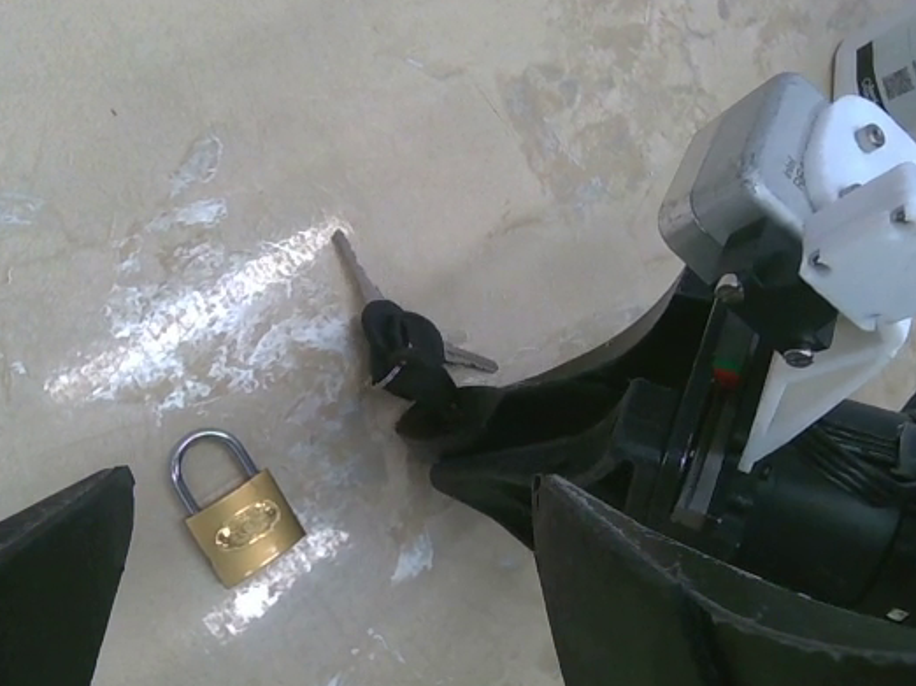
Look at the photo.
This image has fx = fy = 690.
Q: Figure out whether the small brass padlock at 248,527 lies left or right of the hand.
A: Going by the photo, left.
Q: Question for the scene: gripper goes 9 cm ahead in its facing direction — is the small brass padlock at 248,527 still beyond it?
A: No
